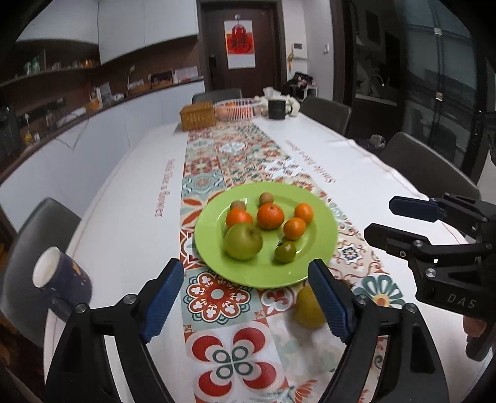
Suppose a person claims the yellow fruit located at [306, 307] is closer to the lens than the black mug. Is that person right or wrong?
Answer: Right.
If the arm drove the camera straight at either of the black mug or the green tomato located at [285, 251] at the same speed, which would leave more time to stop before impact?
Answer: The black mug.
